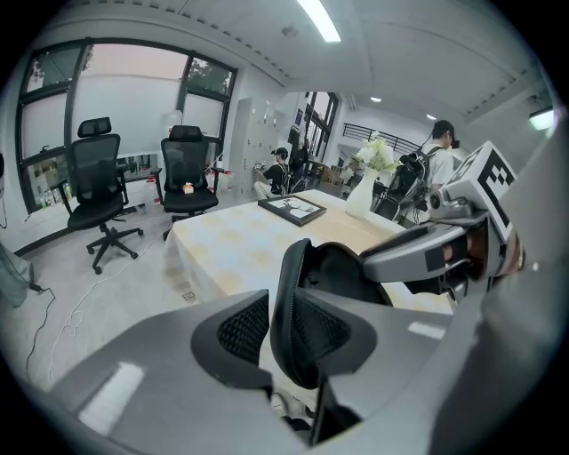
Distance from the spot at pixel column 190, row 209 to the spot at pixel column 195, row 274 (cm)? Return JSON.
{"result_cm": 110.4}
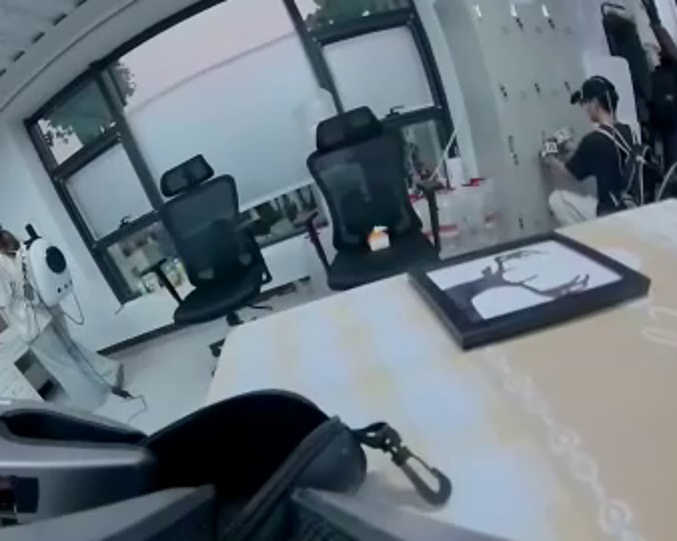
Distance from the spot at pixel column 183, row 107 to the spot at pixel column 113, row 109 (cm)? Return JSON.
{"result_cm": 63.1}
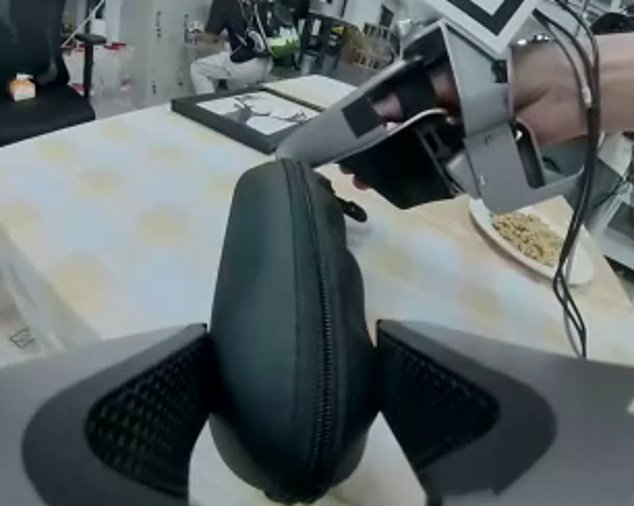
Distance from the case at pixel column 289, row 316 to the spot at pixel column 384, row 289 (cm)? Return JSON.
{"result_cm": 12.0}
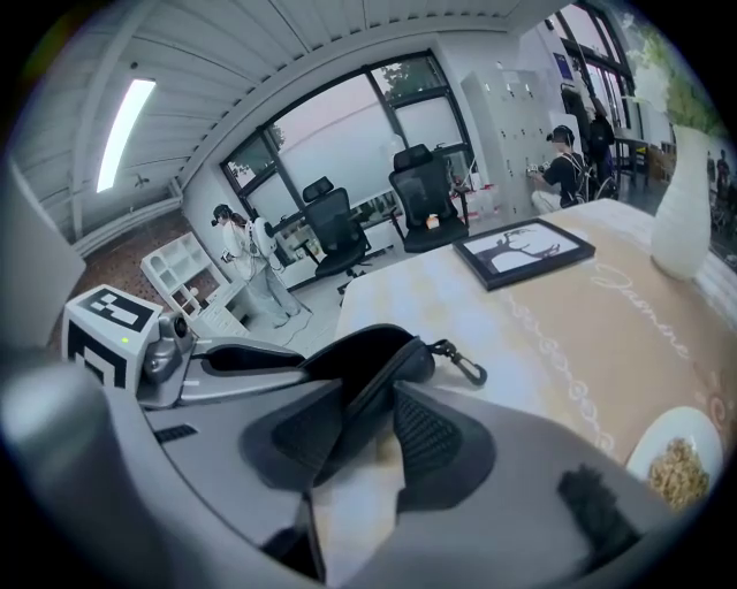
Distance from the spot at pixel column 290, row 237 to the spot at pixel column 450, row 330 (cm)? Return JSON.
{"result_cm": 309.9}
